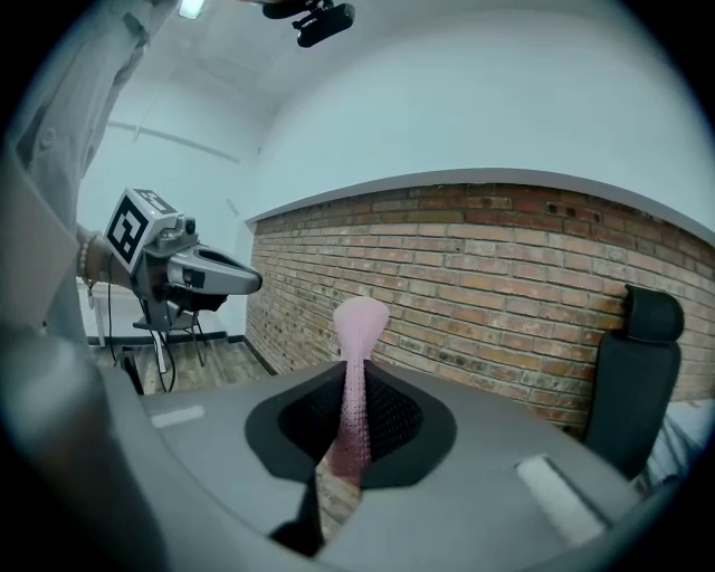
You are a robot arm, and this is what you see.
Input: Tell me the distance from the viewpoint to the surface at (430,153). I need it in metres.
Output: The depth is 0.480 m.
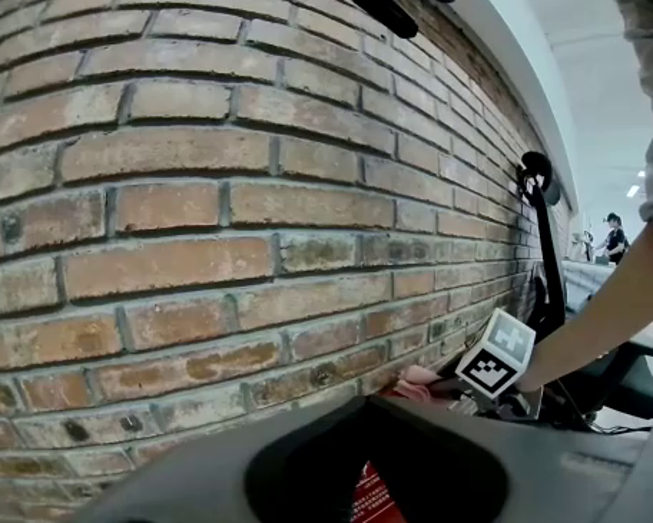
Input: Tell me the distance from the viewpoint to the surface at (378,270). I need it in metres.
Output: The depth is 0.330 m.
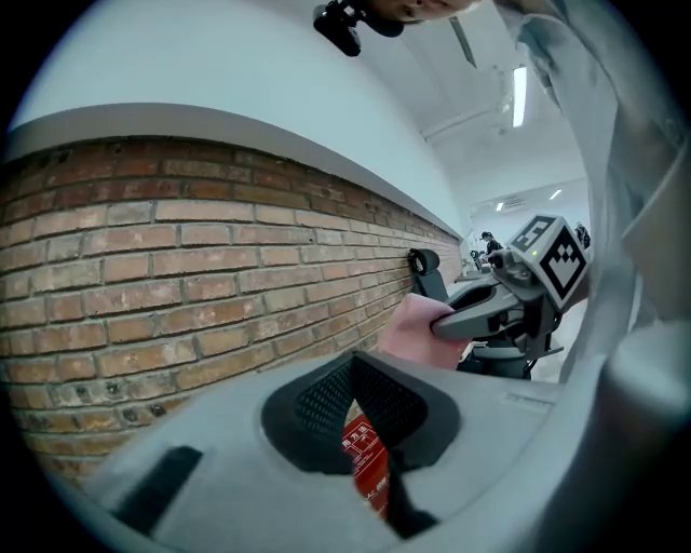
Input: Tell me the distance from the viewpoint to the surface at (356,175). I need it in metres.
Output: The depth is 0.558 m.
